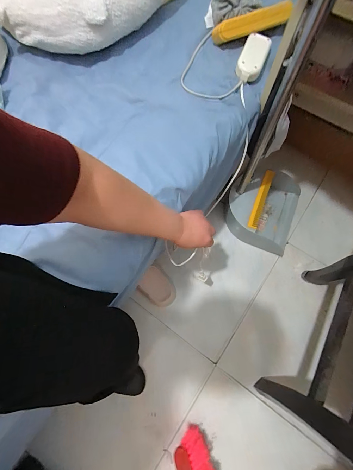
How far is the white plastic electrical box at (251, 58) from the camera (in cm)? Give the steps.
Edge pixels: (263, 35), (243, 82)
True span ≈ 11.5 cm
Span in pixels = √((263 − 243)² + (82 − 35)²) = 51 px
Focal length ≈ 220 px
Distance = focal length × true span / span in pixels = 220 × 11.5 / 51 = 49.6 cm
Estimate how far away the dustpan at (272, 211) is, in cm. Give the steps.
Edge pixels: (279, 171), (258, 248)
True span ≈ 29.0 cm
Span in pixels = √((279 − 258)² + (248 − 171)²) = 80 px
Distance = focal length × true span / span in pixels = 220 × 29.0 / 80 = 79.8 cm
